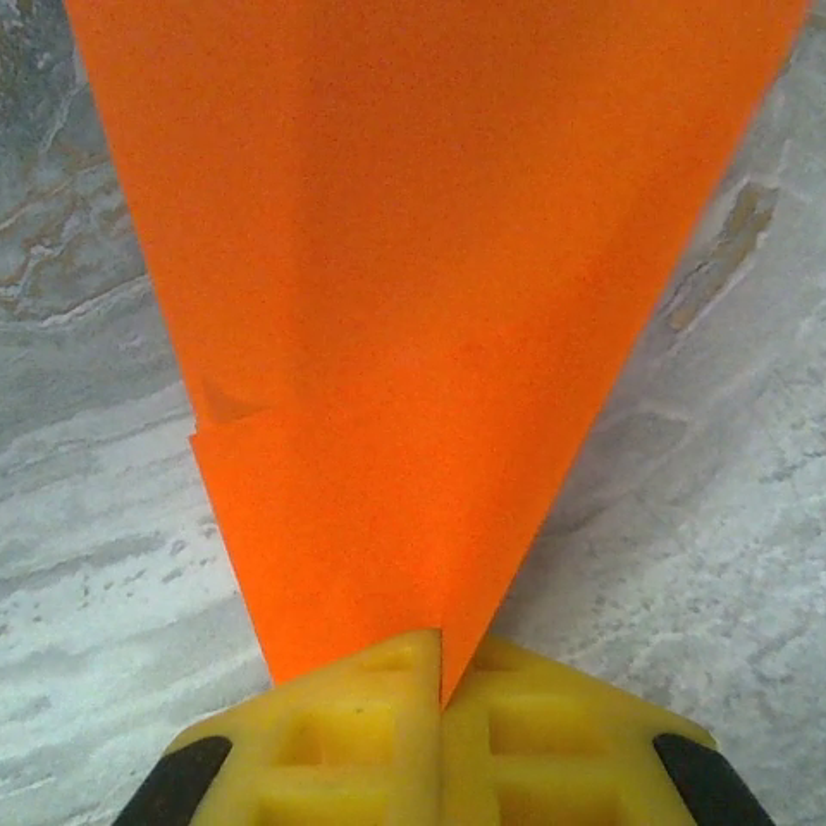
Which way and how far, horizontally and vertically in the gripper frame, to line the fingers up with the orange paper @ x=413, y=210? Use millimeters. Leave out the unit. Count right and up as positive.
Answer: -4, 57
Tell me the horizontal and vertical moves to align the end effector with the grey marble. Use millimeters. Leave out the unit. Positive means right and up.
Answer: 43, 13
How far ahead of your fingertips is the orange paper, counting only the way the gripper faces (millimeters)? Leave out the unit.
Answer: 27
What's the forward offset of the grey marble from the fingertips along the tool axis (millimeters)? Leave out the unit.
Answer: 7
